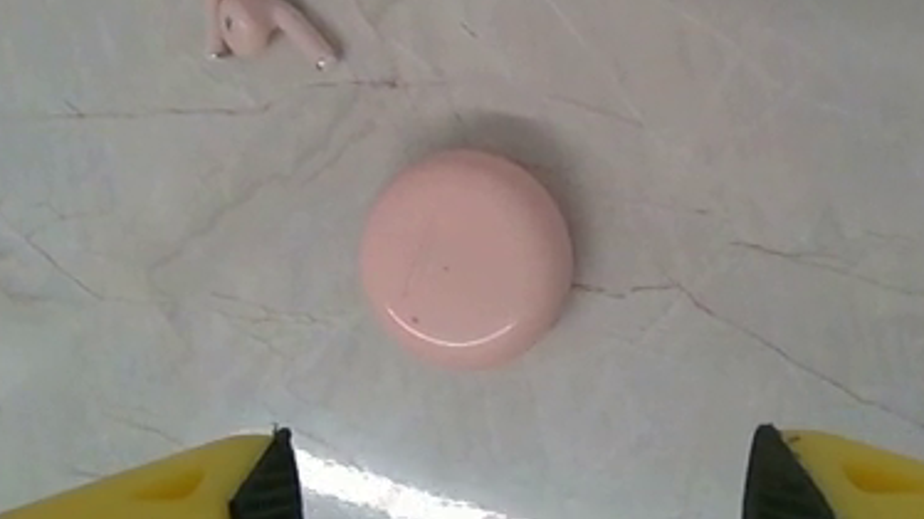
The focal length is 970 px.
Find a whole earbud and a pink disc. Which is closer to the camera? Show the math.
Whole earbud: at (245, 16), depth ~ 23.9 cm
Pink disc: at (463, 238), depth ~ 21.7 cm
Comparison: 21.7 < 23.9
Closer: pink disc
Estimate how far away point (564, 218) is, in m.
0.217
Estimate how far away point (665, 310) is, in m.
0.216
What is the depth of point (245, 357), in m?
0.251
